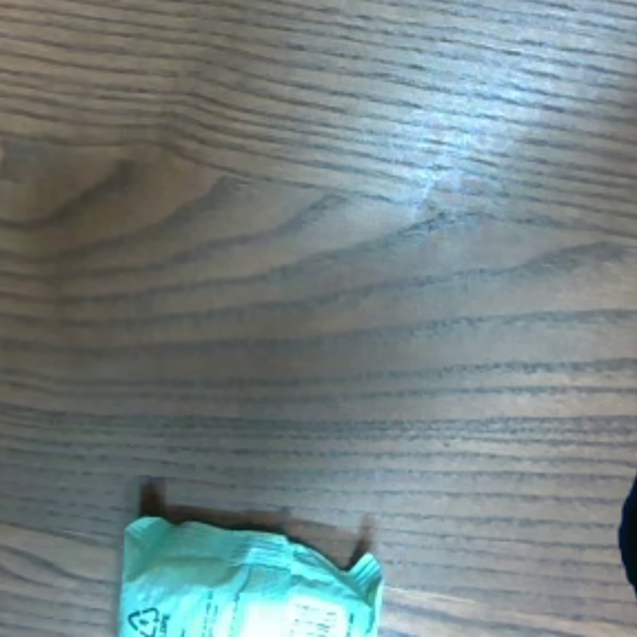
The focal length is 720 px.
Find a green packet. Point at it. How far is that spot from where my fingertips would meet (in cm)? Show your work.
Where the fingertips would meet: at (261, 493), depth: about 9.5 cm
Green packet: at (218, 582), depth: about 20.9 cm
Ahead = object depth - fingertip depth = 20.9 - 9.5 = 11.4 cm
Right of the fingertips: about -1.4 cm
Down from the fingertips: about 6.6 cm
Total distance = sqrt(ahead^2 + right^2 + down^2) = sqrt(11.4^2 + (-1.4)^2 + 6.6^2) = 13.2 cm
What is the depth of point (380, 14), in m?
0.21
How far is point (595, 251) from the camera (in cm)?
21.2
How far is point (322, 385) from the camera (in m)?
0.22
